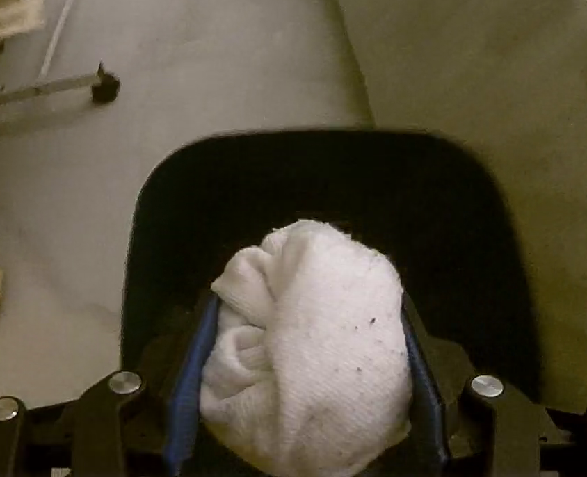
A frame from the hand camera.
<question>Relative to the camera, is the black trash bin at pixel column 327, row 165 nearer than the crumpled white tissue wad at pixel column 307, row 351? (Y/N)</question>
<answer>N.</answer>
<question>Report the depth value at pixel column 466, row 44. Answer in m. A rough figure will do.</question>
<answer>The depth is 0.26 meters.</answer>
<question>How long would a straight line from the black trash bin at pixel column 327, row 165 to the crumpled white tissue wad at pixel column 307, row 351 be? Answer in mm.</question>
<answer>About 198 millimeters apart.</answer>
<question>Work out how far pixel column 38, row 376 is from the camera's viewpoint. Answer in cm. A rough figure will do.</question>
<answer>I'd estimate 46 centimeters.</answer>
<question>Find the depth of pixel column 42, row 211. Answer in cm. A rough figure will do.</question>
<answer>Close to 54 centimeters.</answer>
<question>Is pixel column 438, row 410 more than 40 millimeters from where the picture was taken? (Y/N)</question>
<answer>Y.</answer>
